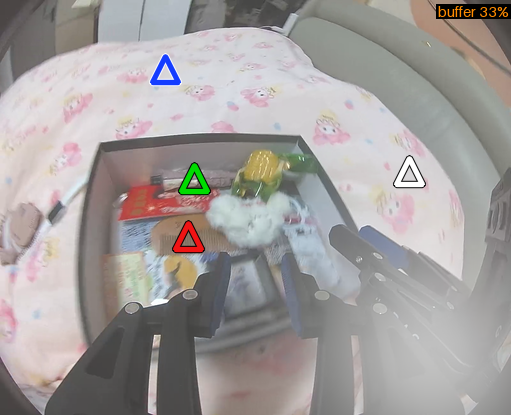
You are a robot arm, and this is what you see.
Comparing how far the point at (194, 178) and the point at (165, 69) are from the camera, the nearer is the point at (194, 178).
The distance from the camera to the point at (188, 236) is 21.4 cm.
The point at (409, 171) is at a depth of 29.2 cm.
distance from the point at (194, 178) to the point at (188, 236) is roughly 8.5 cm
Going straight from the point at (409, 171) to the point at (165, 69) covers 65.2 cm.
